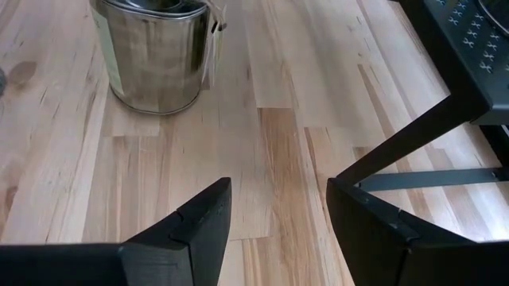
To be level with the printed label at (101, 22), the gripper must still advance 8.0 cm.
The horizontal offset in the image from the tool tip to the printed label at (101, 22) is 10.9 cm left.
